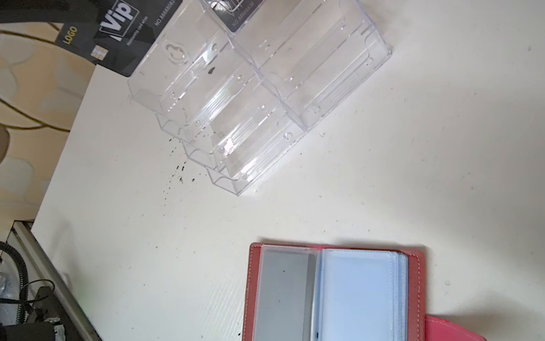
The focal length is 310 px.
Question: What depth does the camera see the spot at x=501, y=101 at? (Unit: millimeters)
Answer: approximately 197 mm

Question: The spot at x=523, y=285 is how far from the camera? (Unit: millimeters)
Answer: approximately 164 mm

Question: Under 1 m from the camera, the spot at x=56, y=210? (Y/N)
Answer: Y

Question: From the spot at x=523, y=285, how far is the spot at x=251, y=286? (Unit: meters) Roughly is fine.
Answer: approximately 0.21 m

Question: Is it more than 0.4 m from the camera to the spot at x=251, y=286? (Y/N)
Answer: N

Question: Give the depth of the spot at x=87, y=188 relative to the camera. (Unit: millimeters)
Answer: approximately 518 mm

